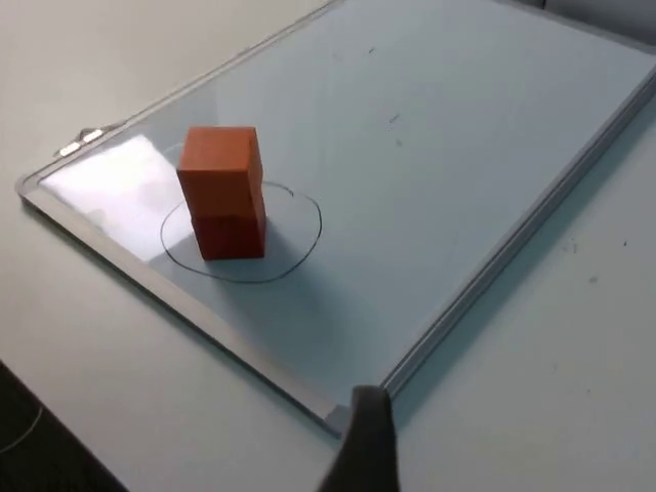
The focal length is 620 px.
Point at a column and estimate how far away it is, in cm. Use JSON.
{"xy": [223, 192], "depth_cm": 44.6}
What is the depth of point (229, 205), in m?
0.456
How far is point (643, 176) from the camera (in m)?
0.575
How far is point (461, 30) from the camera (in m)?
0.740
